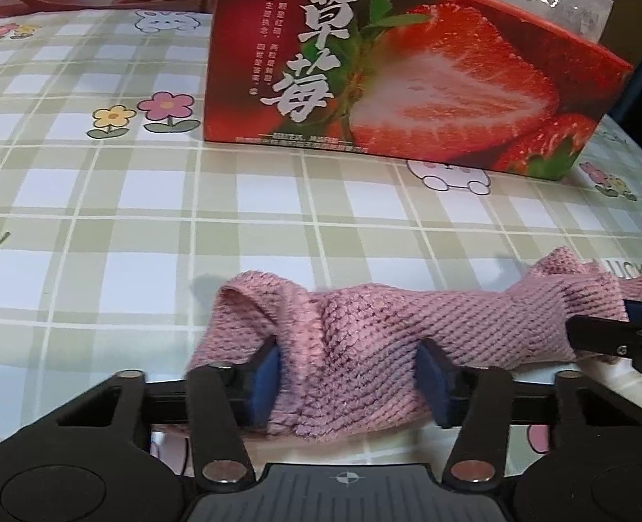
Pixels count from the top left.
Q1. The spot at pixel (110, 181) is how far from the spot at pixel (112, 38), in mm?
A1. ~223 millimetres

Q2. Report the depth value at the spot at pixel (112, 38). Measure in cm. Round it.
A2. ~33 centimetres

